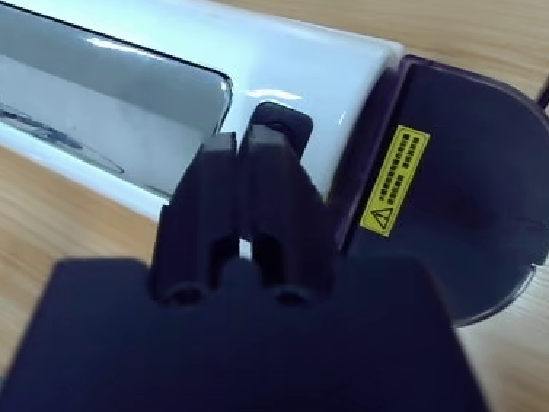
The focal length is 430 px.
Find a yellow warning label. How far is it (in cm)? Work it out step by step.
Pixel: (404, 157)
Edge pixels: (373, 230), (414, 130)
Size in pixels = sqrt((414 - 373)^2 + (230 - 130)^2) = 108 px
True size ≈ 4.4 cm
Depth = focal length * true size / size in pixels = 430 * 4.4 / 108 = 17.5 cm
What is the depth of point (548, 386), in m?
0.304
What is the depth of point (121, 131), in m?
0.159
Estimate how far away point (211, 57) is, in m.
0.149
